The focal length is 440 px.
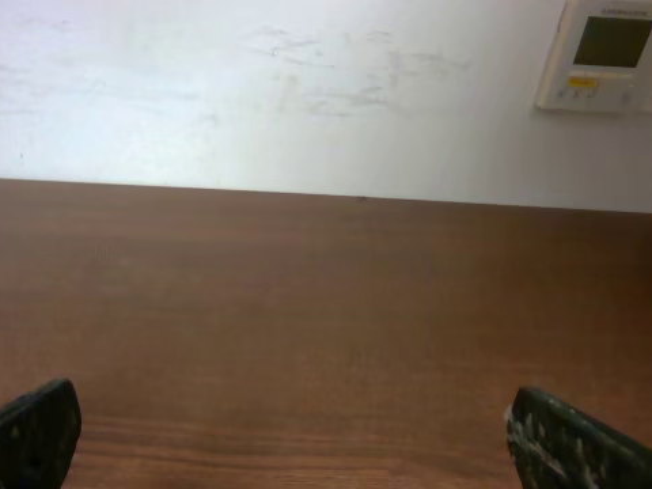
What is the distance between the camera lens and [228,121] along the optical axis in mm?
570

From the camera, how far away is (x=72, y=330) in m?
0.34

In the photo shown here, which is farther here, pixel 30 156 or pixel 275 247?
pixel 30 156

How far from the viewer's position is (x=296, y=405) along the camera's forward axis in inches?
12.03

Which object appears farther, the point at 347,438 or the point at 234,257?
the point at 234,257

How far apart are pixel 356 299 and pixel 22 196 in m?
0.45

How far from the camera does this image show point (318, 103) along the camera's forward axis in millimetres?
569

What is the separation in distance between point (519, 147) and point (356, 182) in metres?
0.23

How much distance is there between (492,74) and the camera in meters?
0.57

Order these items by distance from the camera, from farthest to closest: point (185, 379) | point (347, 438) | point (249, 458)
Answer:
point (185, 379) → point (347, 438) → point (249, 458)

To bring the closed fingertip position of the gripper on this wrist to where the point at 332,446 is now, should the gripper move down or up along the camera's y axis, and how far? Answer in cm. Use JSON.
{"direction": "down", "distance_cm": 9.4}

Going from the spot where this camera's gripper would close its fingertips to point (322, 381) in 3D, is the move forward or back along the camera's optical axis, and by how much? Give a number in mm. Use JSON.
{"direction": "forward", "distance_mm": 234}

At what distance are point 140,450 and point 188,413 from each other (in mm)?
37

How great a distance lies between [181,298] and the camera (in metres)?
0.40

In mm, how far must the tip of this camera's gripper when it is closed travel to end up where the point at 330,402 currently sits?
230

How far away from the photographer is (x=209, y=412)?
0.29 m

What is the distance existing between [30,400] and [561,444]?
0.10 m

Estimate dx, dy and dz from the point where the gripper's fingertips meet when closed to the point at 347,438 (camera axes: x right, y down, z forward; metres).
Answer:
(0.020, 0.091, 0.193)

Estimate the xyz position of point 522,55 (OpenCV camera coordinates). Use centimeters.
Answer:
(24.2, -23.4, 55.7)

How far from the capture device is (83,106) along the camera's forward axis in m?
0.55

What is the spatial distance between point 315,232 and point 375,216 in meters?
0.10

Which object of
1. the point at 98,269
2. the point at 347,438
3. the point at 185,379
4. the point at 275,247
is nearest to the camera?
the point at 347,438

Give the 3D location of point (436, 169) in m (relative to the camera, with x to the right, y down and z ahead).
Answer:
(0.153, -0.105, 0.625)

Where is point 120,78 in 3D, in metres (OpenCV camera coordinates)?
(-0.257, -0.208, 0.533)

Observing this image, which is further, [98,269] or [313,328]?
[98,269]

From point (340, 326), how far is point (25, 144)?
0.50 m

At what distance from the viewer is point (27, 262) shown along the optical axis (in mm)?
416
